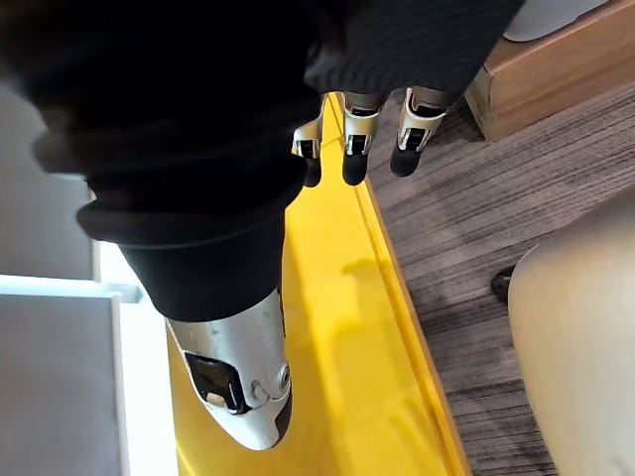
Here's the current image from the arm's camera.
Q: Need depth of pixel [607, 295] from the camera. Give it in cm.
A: 9.3
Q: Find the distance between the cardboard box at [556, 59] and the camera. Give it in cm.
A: 43.4
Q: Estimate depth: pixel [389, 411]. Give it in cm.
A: 33.7
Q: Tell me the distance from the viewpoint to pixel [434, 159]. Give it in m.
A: 0.642
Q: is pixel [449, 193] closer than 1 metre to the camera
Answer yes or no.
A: yes
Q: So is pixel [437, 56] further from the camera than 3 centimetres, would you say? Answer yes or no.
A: yes
